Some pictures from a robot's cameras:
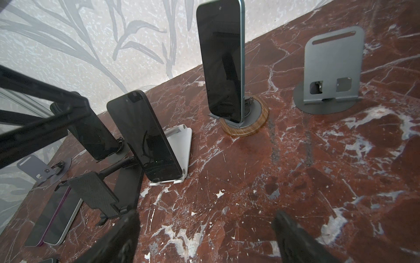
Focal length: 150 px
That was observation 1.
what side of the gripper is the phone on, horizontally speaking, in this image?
left
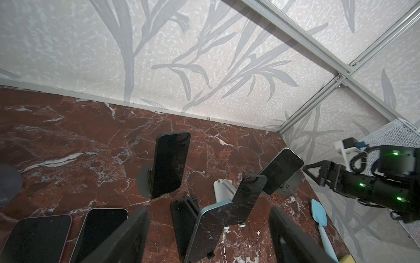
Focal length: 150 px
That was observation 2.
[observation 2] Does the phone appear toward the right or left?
right
